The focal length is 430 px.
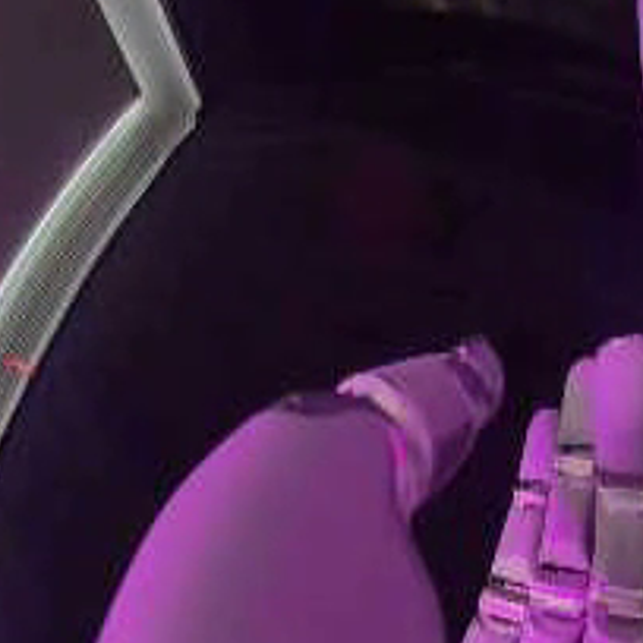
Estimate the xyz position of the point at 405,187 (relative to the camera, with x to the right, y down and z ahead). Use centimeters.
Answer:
(20.8, -28.8, 113.2)

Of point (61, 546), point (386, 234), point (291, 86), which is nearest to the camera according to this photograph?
point (61, 546)

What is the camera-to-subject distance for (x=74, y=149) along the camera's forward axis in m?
1.251

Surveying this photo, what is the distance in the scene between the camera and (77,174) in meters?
1.252

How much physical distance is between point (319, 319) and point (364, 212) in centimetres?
29.5

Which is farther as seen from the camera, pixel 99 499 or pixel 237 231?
pixel 237 231

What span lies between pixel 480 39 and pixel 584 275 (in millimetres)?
854

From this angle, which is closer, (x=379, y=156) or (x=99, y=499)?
(x=99, y=499)

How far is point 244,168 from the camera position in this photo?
136.6 cm

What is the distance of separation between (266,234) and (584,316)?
30.88 inches

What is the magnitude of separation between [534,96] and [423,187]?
0.524 meters

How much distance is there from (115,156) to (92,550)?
1.024m

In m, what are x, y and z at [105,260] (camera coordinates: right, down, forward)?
(-0.637, -0.176, 1.242)

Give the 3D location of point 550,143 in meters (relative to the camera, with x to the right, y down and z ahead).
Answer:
(0.615, -0.446, 1.116)

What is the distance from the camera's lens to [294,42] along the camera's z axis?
1.636 m

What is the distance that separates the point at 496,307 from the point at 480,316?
41 mm

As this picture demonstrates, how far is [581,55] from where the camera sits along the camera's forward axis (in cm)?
120.5

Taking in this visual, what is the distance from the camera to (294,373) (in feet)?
2.916

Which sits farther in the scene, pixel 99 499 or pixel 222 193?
pixel 222 193

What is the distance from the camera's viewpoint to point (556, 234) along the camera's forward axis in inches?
36.92

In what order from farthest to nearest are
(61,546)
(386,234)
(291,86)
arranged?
(291,86) → (386,234) → (61,546)

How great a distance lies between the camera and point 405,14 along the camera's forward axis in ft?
4.721

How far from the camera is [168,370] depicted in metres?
0.959
